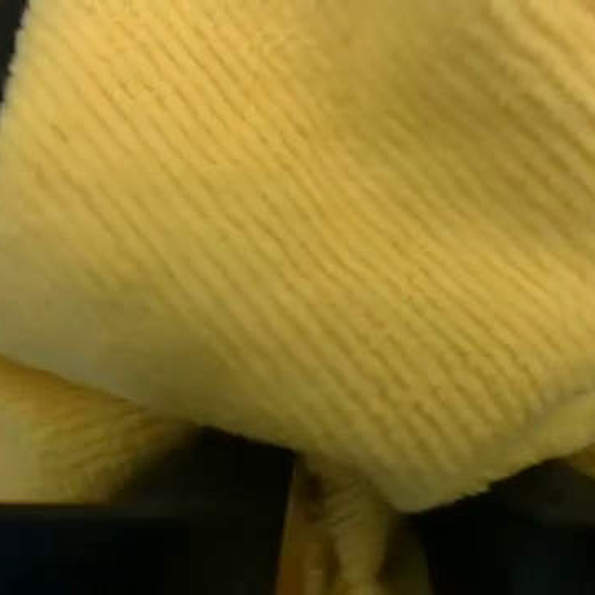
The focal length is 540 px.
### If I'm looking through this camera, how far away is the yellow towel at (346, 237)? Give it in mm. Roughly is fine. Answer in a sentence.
It's about 63 mm away.

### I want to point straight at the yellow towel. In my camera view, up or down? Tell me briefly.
Up from the camera's view.

